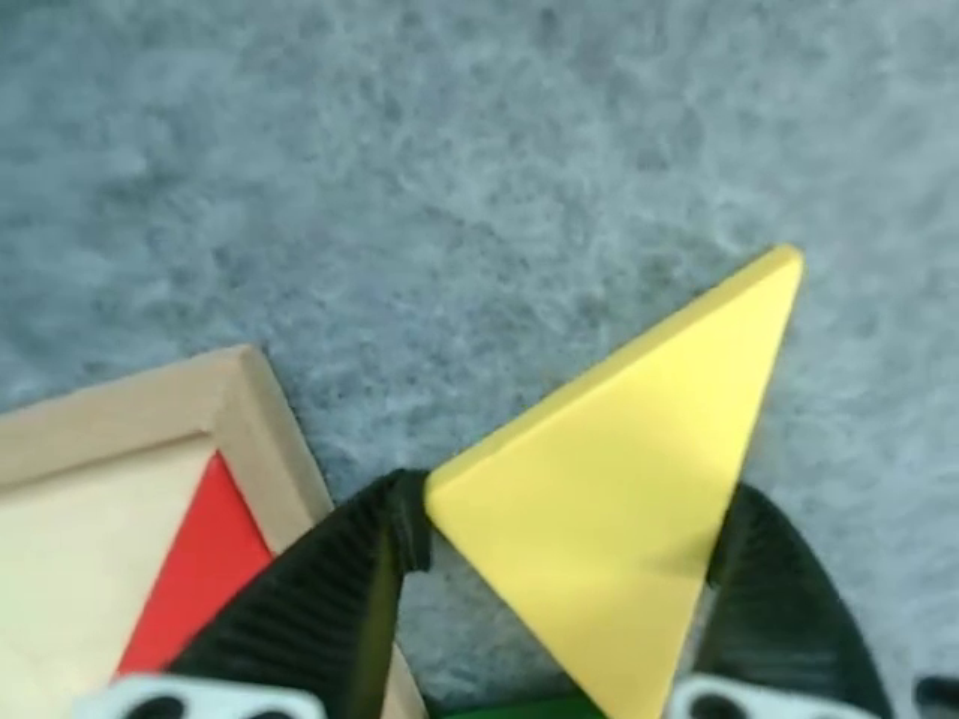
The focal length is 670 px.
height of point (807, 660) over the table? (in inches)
around 1.5 inches
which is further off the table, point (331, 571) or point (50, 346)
point (331, 571)
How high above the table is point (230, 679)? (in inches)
around 1.8 inches
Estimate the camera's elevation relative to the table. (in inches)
around 4.0 inches
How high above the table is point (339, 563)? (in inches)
around 1.0 inches
